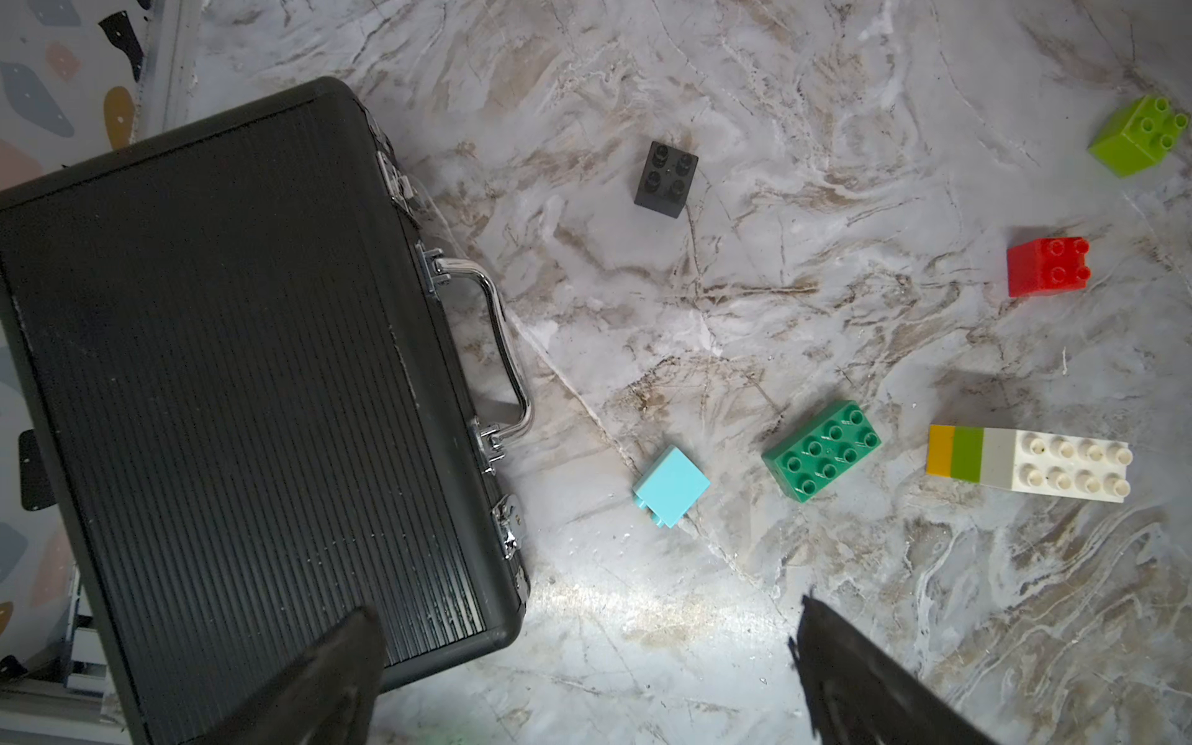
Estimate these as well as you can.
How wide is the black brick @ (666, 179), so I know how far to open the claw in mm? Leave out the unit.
32
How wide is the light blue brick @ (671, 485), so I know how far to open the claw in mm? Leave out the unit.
39
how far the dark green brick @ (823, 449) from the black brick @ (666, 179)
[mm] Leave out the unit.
189
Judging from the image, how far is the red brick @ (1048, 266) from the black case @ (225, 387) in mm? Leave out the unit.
493
